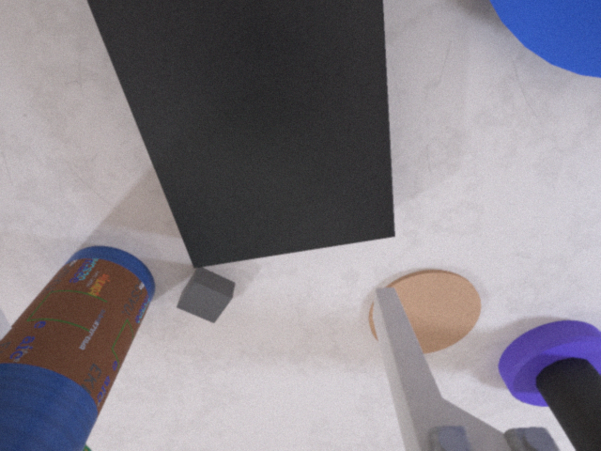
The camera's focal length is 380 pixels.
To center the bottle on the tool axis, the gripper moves 0.08 m to the left and 0.08 m down.
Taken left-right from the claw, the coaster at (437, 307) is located 0.14 m to the right.
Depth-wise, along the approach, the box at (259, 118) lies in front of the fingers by 0.11 m.
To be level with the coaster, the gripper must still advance 0.14 m.
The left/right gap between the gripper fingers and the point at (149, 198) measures 0.06 m to the left.
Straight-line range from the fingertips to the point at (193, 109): 0.11 m.
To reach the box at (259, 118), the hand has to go right.
